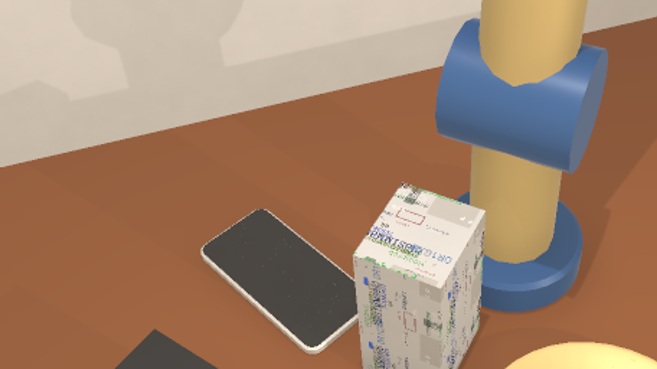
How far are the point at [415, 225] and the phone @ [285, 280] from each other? 18.0 cm
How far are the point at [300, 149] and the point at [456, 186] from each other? 16.0 cm
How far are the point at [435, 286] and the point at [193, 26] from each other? 57.5 cm
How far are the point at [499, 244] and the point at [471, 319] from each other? 6.4 cm
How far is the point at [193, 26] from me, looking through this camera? 105.2 cm
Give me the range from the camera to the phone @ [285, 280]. 76.8 cm
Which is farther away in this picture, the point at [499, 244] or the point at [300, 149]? The point at [300, 149]
